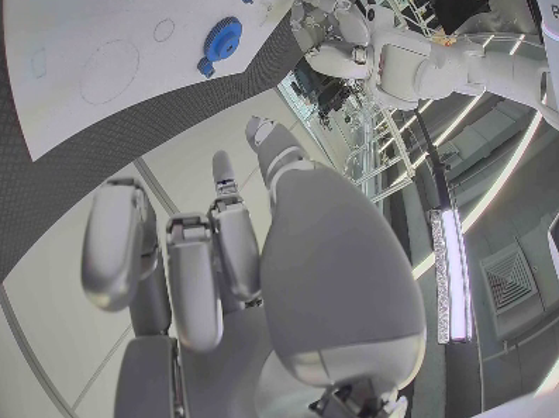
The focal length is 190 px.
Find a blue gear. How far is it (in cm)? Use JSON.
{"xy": [223, 41], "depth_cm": 22.0}
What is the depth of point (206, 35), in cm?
20.7
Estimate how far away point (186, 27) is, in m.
0.168
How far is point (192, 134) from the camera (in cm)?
110.9
